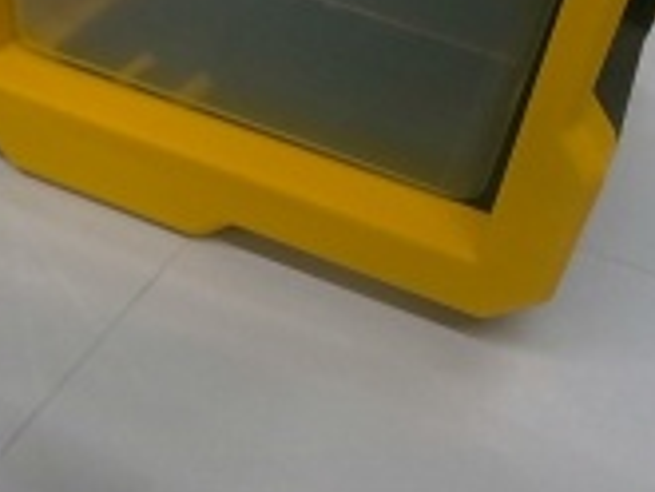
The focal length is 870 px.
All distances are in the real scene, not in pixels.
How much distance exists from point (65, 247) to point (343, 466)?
80 millimetres

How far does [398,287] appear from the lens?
0.643ft

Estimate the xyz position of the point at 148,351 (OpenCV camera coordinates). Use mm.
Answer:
(-36, 21, 173)

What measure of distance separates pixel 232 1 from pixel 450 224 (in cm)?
6.1

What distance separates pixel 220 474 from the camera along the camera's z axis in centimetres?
15.5

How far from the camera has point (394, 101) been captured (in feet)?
0.55

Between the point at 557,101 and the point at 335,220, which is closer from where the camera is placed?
the point at 557,101

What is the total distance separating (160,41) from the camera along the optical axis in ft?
0.60

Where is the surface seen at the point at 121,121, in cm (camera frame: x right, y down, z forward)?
(-4.4, -2.7, 18.6)

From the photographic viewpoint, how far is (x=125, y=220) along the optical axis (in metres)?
0.20

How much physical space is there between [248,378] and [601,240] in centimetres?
10.2

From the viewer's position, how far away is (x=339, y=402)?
0.17 meters

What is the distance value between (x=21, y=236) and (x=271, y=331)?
2.39 inches

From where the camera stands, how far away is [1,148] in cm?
20.3

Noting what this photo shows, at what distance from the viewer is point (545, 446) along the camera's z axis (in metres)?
0.17

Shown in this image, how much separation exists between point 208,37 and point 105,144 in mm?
33

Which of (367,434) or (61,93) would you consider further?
(61,93)

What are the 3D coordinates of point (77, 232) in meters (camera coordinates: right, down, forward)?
(-0.057, -0.003, 0.196)

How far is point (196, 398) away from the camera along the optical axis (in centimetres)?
16.7

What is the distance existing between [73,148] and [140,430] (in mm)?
69

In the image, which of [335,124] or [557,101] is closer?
[557,101]
